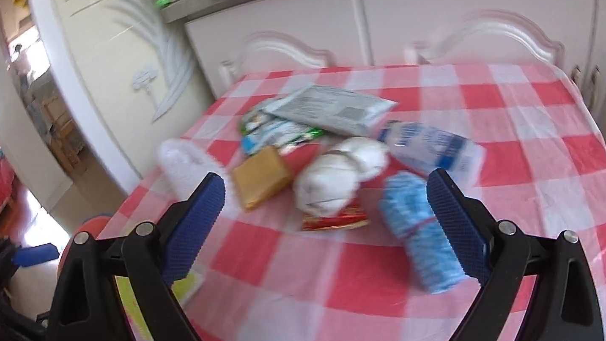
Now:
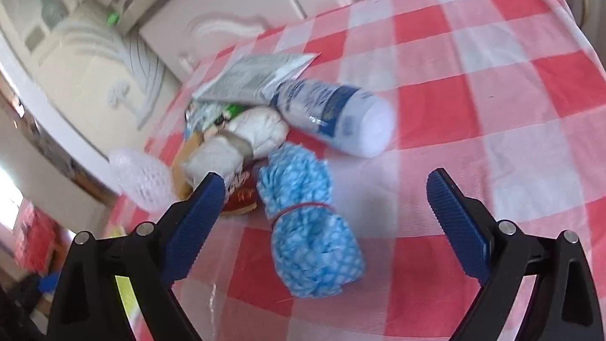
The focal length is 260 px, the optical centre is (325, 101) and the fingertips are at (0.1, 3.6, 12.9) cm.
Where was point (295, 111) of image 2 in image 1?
[413, 147]
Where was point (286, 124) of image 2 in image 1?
[389, 155]
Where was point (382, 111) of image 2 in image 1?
[483, 156]
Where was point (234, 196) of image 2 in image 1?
[342, 213]
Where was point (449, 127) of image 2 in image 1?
[513, 174]
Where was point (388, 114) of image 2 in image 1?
[479, 160]
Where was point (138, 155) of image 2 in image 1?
[195, 152]
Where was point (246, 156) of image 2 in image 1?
[359, 178]
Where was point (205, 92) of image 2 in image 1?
[281, 108]
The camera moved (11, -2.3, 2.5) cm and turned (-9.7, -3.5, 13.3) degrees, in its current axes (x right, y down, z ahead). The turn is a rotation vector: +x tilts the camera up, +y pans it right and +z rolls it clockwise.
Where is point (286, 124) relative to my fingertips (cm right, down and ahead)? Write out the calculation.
Match in image 1: (389, 155)
Lens distortion: small
With the camera's turn undone = (389, 155) rotated by (9.7, 3.5, -13.3) degrees = (411, 93)
Disparity in x = 411 - 286 = 125 px
Pixels from centre = 411 - 325 = 86 px
Depth = (focal length * move right - pixels from centre * move ahead) / disparity = (260 * 11 - 86 * 2.5) / 125 = (2860 - 215) / 125 = 2645 / 125 = 21.2 cm
Right of the camera = (x - centre x) * depth / focal length = (286 - 325) * 21.2 / 260 = -3.2 cm
Down from the camera = (y - centre y) * depth / focal length = (124 - 101) * 21.2 / 260 = 1.9 cm
From the fingertips = (right, down, depth) - fingertips = (-3.2, 1.9, 21.2) - (0.1, 3.6, 12.9) = (-3.3, -1.7, 8.3) cm
Between the fingers? no
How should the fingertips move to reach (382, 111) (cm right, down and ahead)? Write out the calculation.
Match in image 1: (483, 156)
Lens distortion: too large to triangulate
Estimated depth ~ 15.1 cm
Right of the camera = (x - centre x) * depth / focal length = (382 - 325) * 15.1 / 260 = 3.3 cm
Down from the camera = (y - centre y) * depth / focal length = (111 - 101) * 15.1 / 260 = 0.6 cm
From the fingertips = (right, down, depth) - fingertips = (3.3, 0.6, 15.1) - (0.1, 3.6, 12.9) = (3.2, -3.0, 2.2) cm
Between the fingers? no
